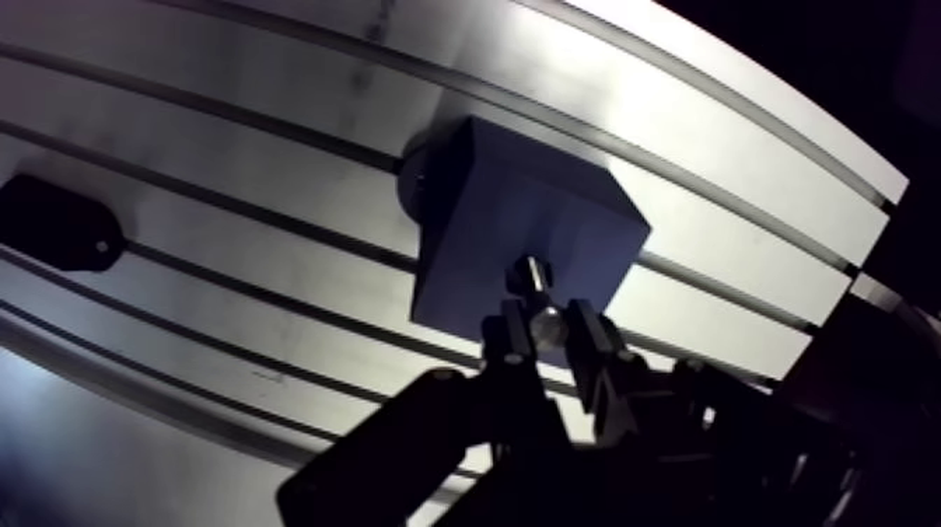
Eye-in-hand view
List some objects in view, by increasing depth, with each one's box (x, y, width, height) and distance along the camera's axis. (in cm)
- blue box: [412, 118, 239, 223], 19.3 cm
- black plastic part: [506, 255, 49, 45], 20.4 cm
- black plastic part: [396, 146, 32, 78], 25.1 cm
- black plastic part: [0, 174, 126, 98], 26.1 cm

